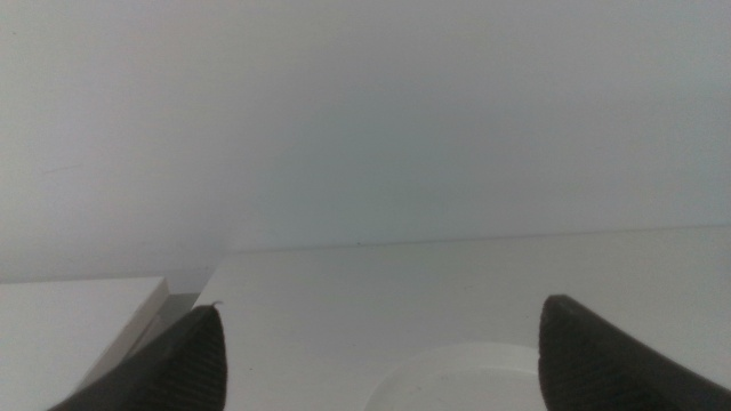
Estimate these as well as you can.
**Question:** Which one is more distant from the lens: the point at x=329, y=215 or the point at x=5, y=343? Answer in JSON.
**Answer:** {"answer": "point at x=329, y=215"}

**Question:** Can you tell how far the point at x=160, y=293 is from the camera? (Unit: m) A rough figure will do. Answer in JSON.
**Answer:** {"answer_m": 0.59}

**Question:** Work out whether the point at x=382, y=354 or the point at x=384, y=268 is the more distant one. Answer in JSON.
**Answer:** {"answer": "point at x=384, y=268"}

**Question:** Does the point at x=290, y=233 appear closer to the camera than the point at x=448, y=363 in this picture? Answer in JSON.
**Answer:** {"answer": false}

